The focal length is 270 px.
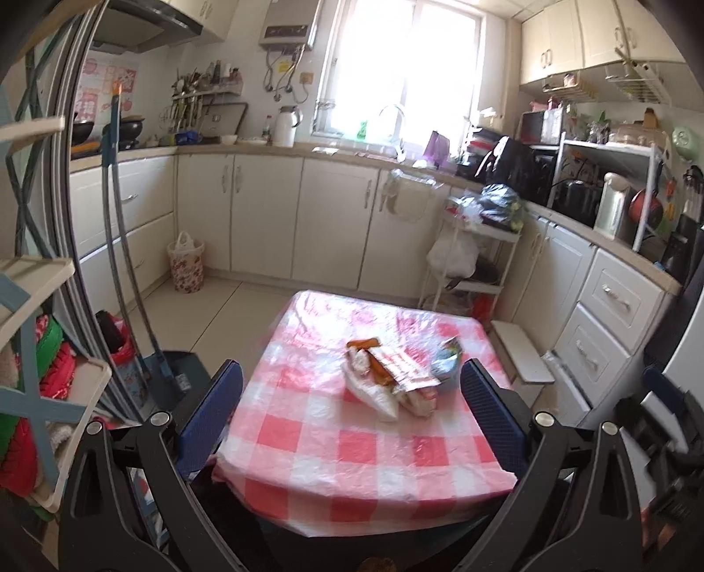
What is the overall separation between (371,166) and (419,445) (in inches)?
46.77

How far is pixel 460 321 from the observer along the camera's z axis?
2.257 feet

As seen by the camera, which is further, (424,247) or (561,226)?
(424,247)

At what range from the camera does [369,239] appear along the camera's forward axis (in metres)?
1.38

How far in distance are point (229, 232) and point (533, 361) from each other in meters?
1.59

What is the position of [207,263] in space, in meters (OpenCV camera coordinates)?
(-0.857, -0.131, 1.463)

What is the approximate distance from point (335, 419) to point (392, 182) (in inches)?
42.04

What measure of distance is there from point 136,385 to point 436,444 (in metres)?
0.88

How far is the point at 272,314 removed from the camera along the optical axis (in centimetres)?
132.9

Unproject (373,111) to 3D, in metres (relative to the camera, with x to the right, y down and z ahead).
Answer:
(0.163, -1.203, 1.602)

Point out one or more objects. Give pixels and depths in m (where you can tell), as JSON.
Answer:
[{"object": "bright window", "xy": [405, 66]}, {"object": "small table", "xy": [308, 440], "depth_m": 0.330}, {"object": "flowery bin", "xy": [185, 266], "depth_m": 1.261}]

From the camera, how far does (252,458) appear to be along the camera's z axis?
0.28 metres

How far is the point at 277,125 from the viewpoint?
147.2 centimetres

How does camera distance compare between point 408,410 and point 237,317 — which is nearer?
point 408,410

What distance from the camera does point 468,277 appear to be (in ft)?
3.86

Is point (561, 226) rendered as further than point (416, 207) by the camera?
No

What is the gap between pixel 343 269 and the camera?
1.46 metres

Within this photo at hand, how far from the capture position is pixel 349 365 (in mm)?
475
